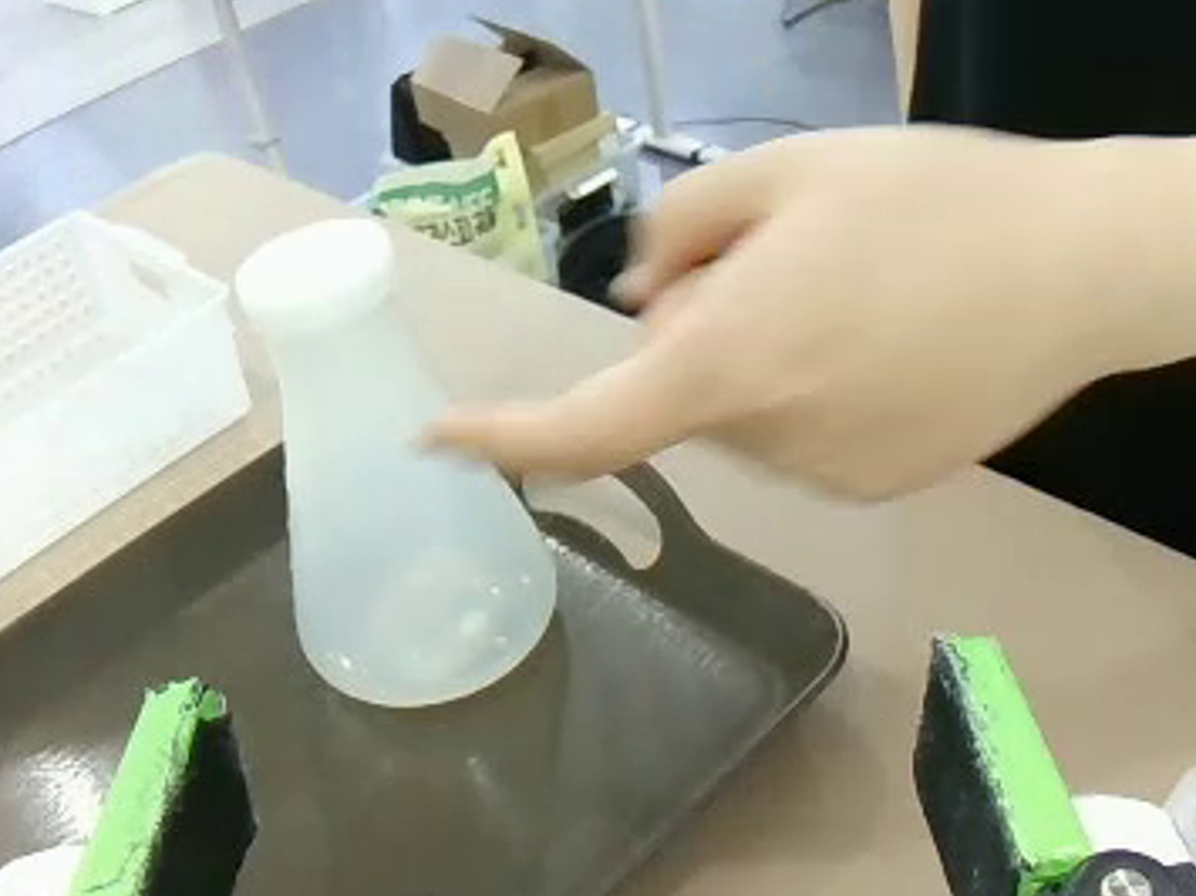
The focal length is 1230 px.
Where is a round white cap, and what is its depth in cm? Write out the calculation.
Position in the image: (321, 277)
Opposite edges: (241, 295), (391, 258)
Apparent size = sqrt((391 - 241)^2 + (295 - 258)^2) = 154 px
Physical size ≈ 4.8 cm
Distance from the camera = focal length * physical size / apparent size = 1230 * 4.8 / 154 = 38.3 cm
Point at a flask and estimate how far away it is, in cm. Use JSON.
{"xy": [426, 567], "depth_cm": 41.6}
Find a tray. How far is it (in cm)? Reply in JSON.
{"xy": [432, 843], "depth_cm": 39.7}
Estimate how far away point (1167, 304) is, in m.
0.26
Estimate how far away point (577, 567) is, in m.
0.49
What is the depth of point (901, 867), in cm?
35.9
